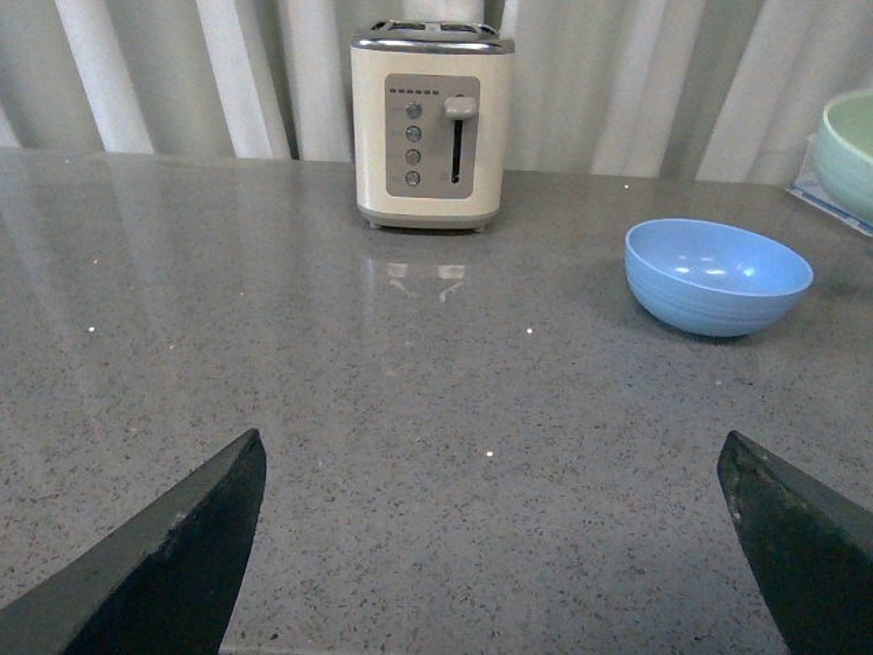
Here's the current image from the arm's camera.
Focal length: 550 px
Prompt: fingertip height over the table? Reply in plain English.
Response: I'd estimate 5.7 inches.

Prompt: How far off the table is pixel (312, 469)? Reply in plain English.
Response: It's 0.0 inches up.

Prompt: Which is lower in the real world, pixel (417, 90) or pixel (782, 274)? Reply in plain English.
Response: It's pixel (782, 274).

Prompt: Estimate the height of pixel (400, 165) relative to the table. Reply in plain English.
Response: Its height is 3.1 inches.

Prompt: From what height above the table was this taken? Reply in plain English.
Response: The camera is at 8.5 inches.

